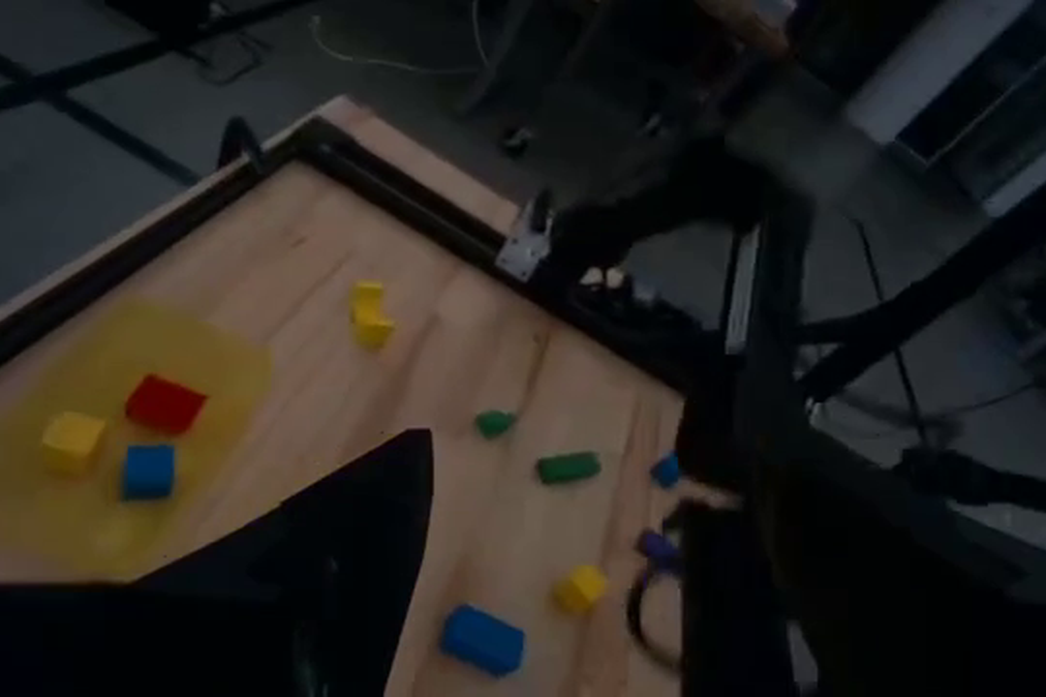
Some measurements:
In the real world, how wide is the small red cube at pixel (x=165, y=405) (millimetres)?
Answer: My estimate is 46 mm.
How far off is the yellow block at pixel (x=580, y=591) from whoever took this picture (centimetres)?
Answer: Looks like 56.4 cm.
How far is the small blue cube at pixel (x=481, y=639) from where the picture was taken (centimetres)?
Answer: Its depth is about 48.8 cm.
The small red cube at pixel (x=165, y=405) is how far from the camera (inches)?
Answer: Estimated at 19.1 in.
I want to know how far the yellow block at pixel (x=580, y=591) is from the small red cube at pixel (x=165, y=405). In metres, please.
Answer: Estimated: 0.379 m.
